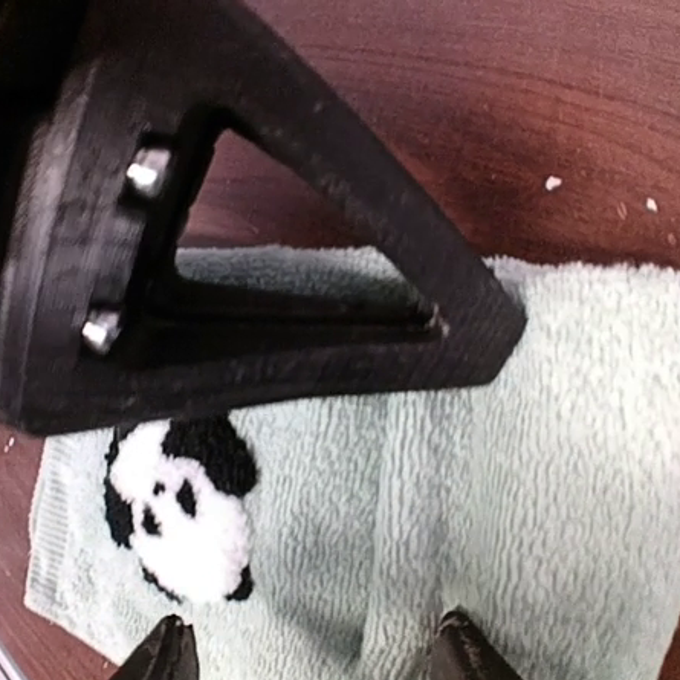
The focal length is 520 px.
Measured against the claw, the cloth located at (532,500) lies right.
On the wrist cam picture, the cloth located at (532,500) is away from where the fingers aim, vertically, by 0.034 m up.
